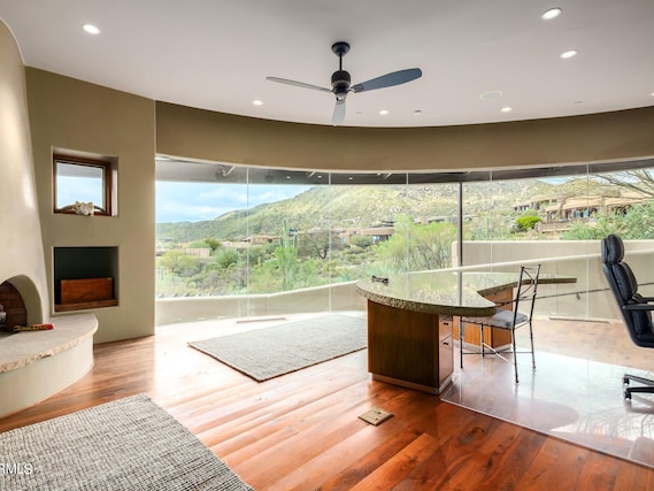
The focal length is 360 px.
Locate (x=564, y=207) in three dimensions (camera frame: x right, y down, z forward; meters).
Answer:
(3.69, -0.59, 5.59)

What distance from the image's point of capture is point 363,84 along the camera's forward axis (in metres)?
3.00

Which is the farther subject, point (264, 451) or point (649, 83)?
point (649, 83)

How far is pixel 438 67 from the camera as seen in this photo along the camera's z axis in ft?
11.9

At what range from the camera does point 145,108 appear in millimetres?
4354

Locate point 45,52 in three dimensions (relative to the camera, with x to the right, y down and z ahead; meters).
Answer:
(-2.64, -1.81, 3.27)

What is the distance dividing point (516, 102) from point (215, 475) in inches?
199

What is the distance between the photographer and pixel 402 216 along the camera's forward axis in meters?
6.24

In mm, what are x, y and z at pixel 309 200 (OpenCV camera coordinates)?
(-295, -755, 5972)

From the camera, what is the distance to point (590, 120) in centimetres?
519

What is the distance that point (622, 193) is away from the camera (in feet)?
17.2

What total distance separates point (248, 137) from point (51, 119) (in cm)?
237

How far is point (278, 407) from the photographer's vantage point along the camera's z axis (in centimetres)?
262

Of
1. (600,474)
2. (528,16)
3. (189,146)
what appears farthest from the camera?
(189,146)

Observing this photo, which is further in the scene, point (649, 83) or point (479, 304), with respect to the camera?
point (649, 83)

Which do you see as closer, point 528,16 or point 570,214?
point 528,16

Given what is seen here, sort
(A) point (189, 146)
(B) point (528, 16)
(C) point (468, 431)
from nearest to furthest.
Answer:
(C) point (468, 431)
(B) point (528, 16)
(A) point (189, 146)

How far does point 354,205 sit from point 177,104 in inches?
123

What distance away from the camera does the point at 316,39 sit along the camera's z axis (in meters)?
3.07

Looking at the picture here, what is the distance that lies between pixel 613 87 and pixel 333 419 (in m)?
4.75

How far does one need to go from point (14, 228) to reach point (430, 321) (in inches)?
140

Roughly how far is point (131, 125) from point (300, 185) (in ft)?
8.45

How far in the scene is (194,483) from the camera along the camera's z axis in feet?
5.82
